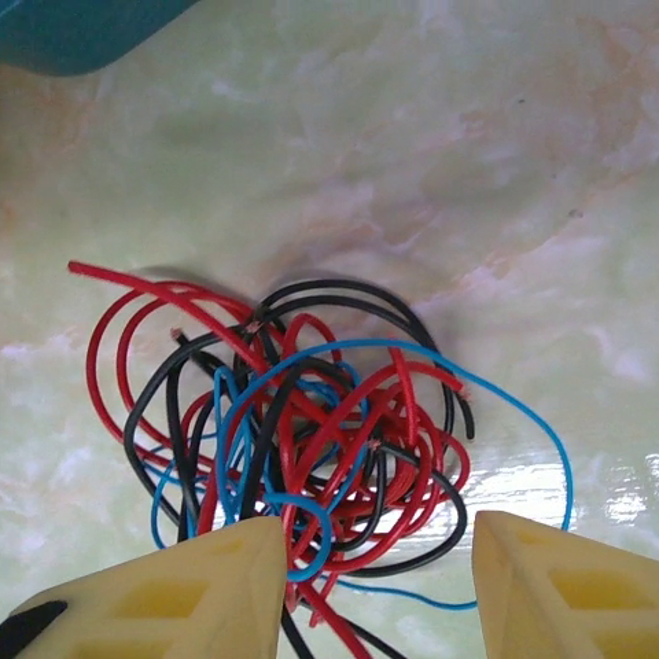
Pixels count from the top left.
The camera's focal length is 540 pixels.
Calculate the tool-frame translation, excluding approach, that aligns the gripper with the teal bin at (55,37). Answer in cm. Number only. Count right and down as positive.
-9.6, -8.5
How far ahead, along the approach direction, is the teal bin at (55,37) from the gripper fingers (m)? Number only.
0.111
